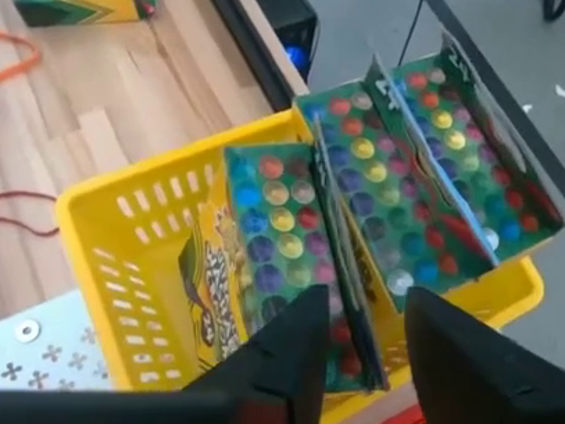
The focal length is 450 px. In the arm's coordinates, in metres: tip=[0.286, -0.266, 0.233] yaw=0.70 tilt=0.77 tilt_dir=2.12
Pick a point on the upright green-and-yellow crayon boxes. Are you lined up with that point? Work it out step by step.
Upright green-and-yellow crayon boxes: at (371, 210)
Spot straight below the gripper: (374, 303)
Error right in the picture ≈ 0.001 m
Error up in the picture ≈ 0.028 m
Picture right, in the arm's axes = (cos(yaw), sin(yaw)) = (cos(0.70), sin(0.70)) = (0.765, 0.644)
Picture up, in the arm's axes = (-sin(yaw), cos(yaw)) = (-0.644, 0.765)
Move = error right × picture right + error up × picture up = 0.001 × (0.765, 0.644) + 0.028 × (-0.644, 0.765) = (-0.017, 0.022) m
Goal = tip + move = (0.286, -0.266) + (-0.017, 0.022) = (0.269, -0.244) m
Distance to move = √((-0.017)² + 0.022²) = 0.028 m
Lined up (within 0.02 m)? 0.028 ≥ 0.02, so no
